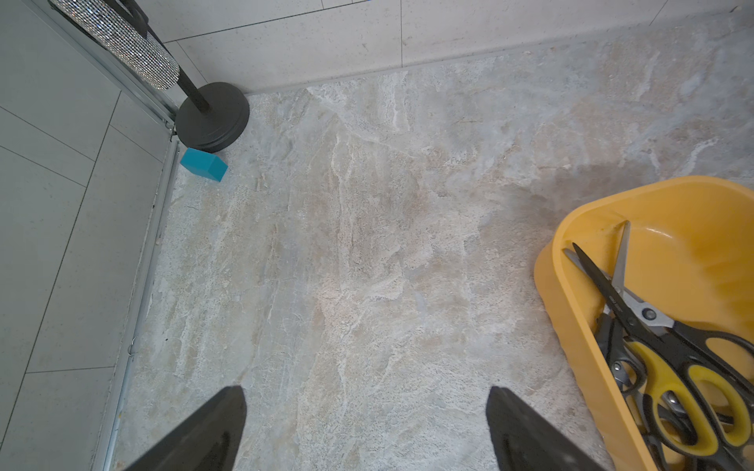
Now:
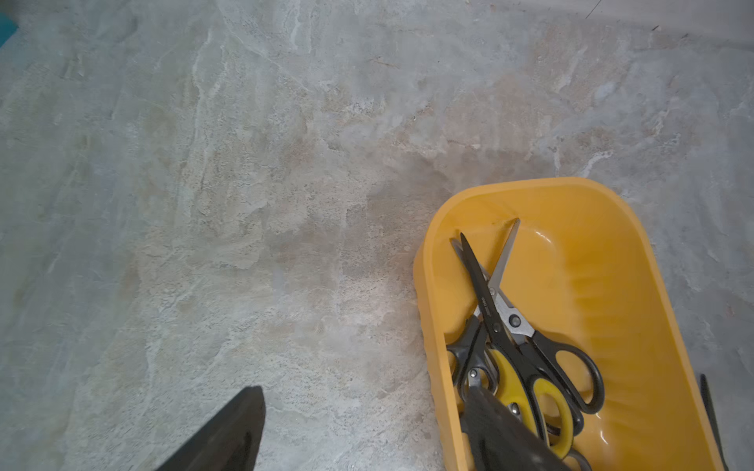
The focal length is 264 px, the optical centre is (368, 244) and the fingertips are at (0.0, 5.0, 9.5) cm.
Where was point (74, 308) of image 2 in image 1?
[287, 341]
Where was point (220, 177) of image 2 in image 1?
[363, 235]
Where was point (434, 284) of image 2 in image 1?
[570, 289]
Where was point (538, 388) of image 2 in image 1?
[694, 375]
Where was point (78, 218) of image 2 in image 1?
[280, 279]
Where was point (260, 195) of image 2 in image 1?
[394, 242]
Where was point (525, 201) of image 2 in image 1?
[632, 206]
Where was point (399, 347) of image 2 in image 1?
[536, 349]
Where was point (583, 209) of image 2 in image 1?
[699, 201]
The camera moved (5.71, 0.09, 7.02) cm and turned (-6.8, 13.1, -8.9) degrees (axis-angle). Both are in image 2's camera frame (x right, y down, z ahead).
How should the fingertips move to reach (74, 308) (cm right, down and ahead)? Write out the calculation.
Match in image 1: (287, 341)
Lens distortion: small
Corrected for the turn = (287, 341) rotated by (6.8, -13.1, 8.9) degrees = (206, 296)
Shift in x = 206 - 74 = 132 px
Pixels from centre = 206 - 368 = -162 px
Depth = (focal length * move right - pixels from centre * move ahead) / shift = (264 * 5.71 - (-162) * 7.02) / 132 = (1507.44 - (-1137.24)) / 132 = 2644.68 / 132 = 20.0 cm
Right of the camera ≈ -22.4 cm
Down from the camera ≈ 4.5 cm
From the fingertips = (right, down, depth) - fingertips = (-22.4, 4.5, 20.0) - (0.0, 5.0, 9.5) = (-22.4, -0.5, 10.5) cm
Between the fingers? no
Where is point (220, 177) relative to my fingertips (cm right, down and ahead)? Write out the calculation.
Match in image 1: (363, 235)
Lens distortion: small
Corrected for the turn = (363, 235) rotated by (6.8, -13.1, 8.9) degrees = (305, 197)
Shift in x = 305 - 220 = 85 px
Pixels from centre = 305 - 368 = -63 px
Depth = (focal length * move right - pixels from centre * move ahead) / shift = (264 * 5.71 - (-63) * 7.02) / 85 = (1507.44 - (-442.26)) / 85 = 1949.7 / 85 = 22.9 cm
Right of the camera ≈ -12.9 cm
Down from the camera ≈ -5.5 cm
From the fingertips = (right, down, depth) - fingertips = (-12.9, -5.5, 22.9) - (0.0, 5.0, 9.5) = (-12.9, -10.5, 13.4) cm
Between the fingers? no
